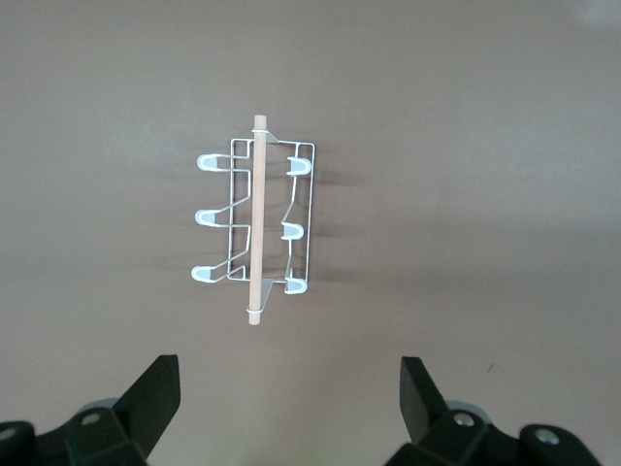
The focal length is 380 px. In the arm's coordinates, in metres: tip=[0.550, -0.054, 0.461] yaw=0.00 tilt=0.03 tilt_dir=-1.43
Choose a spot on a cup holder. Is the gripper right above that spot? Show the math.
Cup holder: pixel (257, 228)
Where the gripper would land: (306, 242)
Error right in the image ≈ -0.055 m
Error up in the image ≈ 0.040 m
Image right, in the arm's axes = (cos(yaw), sin(yaw)) = (cos(0.00), sin(0.00)) = (1.000, 0.000)
Image up, in the arm's axes = (-sin(yaw), cos(yaw)) = (0.000, 1.000)
Move = error right × image right + error up × image up = -0.055 × (1.000, 0.000) + 0.040 × (0.000, 1.000) = (-0.055, 0.040) m
Goal = tip + move = (0.550, -0.054) + (-0.055, 0.040) = (0.495, -0.014) m
Distance to move = √((-0.055)² + 0.040²) = 0.068 m
Lined up (within 0.02 m)? 0.068 ≥ 0.02, so no
